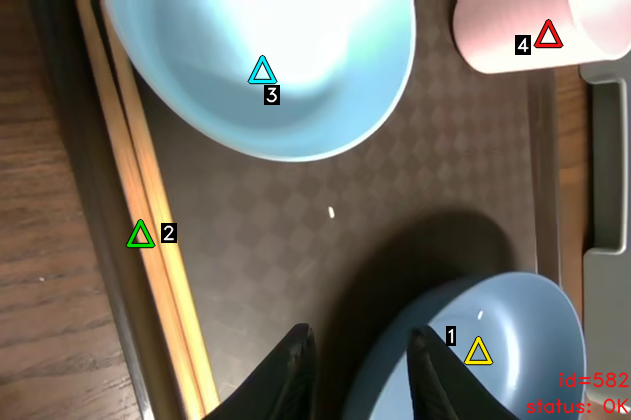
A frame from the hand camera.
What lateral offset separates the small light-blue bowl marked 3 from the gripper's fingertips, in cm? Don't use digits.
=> Left by five centimetres.
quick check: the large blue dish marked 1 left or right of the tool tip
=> Right.
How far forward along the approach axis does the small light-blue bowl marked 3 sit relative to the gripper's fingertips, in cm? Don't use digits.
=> Thirteen centimetres.
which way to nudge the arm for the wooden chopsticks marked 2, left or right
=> Left.
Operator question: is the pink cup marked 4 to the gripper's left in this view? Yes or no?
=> No.
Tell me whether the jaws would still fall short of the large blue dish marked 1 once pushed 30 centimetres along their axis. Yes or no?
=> No.
